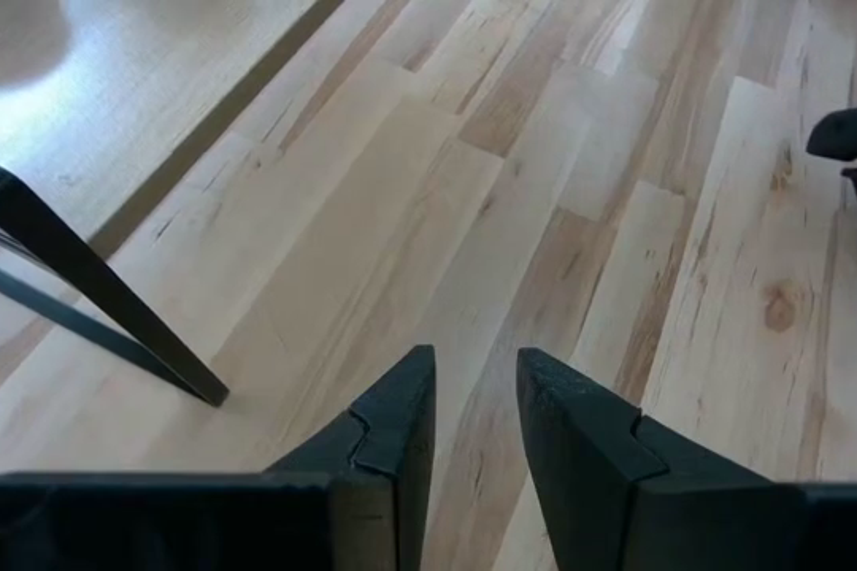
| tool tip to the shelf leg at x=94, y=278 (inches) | 4.6 |
